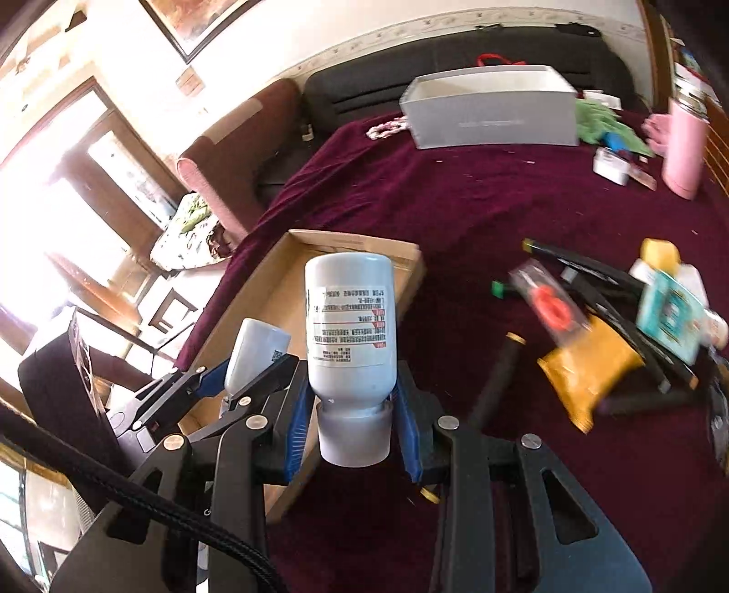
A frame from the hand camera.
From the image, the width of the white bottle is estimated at 3.0 cm.
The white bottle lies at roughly 8.6 cm from the camera.
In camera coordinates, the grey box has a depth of 30.6 cm.
